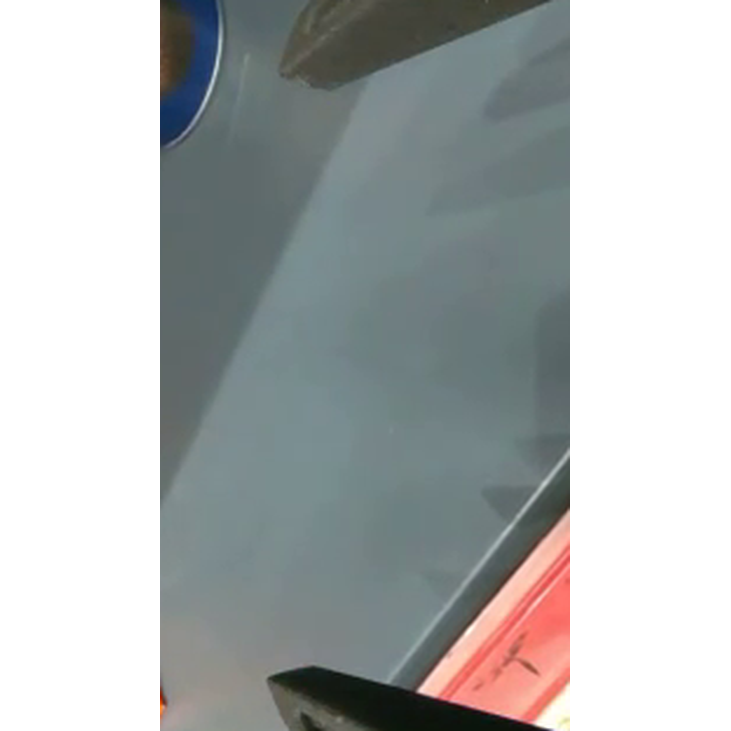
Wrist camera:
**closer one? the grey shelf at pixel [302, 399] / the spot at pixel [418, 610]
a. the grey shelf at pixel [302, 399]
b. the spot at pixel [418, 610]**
b

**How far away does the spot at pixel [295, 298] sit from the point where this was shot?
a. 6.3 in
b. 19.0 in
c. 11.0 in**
c

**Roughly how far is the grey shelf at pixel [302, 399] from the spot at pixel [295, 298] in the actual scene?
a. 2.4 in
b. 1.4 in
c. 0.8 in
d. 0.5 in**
b

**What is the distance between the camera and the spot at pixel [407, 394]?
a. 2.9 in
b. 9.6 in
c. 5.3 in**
b

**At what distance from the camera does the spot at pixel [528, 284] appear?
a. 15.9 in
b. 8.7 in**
b

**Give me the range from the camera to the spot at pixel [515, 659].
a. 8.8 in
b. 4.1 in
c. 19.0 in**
a

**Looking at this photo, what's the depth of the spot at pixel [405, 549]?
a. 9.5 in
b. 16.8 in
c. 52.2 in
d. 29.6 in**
a

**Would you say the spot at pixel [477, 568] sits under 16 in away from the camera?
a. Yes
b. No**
a

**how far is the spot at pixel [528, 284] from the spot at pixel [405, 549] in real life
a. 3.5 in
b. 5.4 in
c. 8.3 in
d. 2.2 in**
a

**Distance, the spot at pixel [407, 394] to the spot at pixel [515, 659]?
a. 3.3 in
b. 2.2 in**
a

